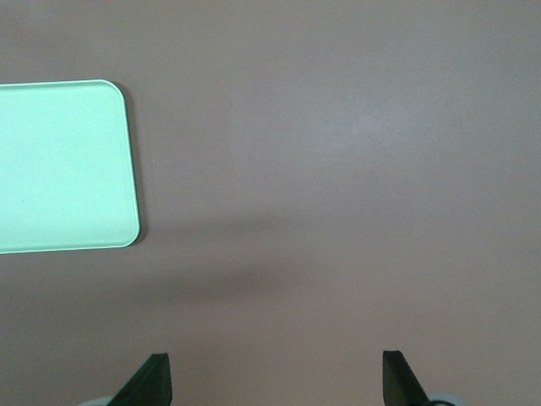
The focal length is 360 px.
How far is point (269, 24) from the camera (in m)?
0.548
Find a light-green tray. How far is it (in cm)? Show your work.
Pixel: (67, 179)
Opposite edges: (61, 82), (70, 248)
Apparent span = √((70 − 61)² + (248 − 82)²) = 166 px
Actual span ≈ 26.6 cm
Depth = focal length × actual span / apparent span = 360 × 26.6 / 166 = 57.7 cm
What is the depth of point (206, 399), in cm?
64.9
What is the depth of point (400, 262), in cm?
60.9
